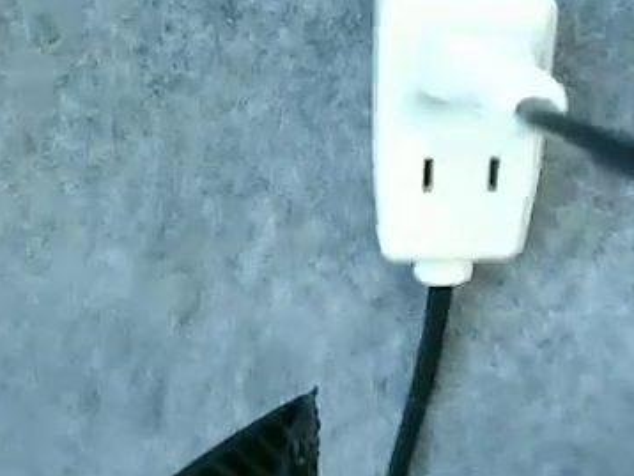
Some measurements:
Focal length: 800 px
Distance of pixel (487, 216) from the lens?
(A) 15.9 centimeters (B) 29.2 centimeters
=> (A)
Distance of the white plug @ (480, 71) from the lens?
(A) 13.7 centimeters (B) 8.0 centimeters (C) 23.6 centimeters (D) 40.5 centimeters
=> (A)
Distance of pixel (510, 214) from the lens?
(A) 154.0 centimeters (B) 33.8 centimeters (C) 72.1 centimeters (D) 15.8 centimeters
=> (D)
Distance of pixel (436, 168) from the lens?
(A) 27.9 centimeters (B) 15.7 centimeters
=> (B)
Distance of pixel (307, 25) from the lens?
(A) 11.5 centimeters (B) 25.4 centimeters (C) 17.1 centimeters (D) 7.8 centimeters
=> (C)
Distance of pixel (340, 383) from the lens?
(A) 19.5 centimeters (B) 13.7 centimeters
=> (A)
